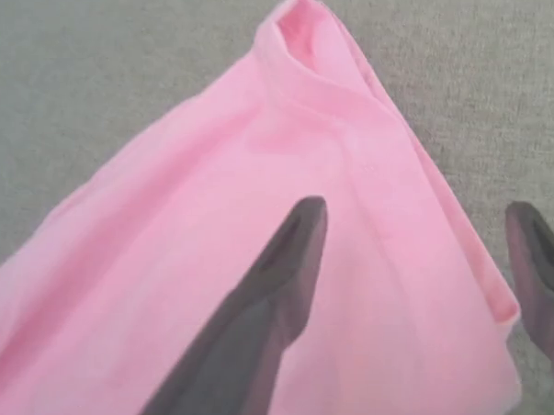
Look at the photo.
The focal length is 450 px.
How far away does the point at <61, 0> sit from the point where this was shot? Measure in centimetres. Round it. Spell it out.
twenty-nine centimetres
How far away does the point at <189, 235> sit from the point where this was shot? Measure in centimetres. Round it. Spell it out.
sixteen centimetres
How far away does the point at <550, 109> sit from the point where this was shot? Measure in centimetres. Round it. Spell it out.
thirteen centimetres
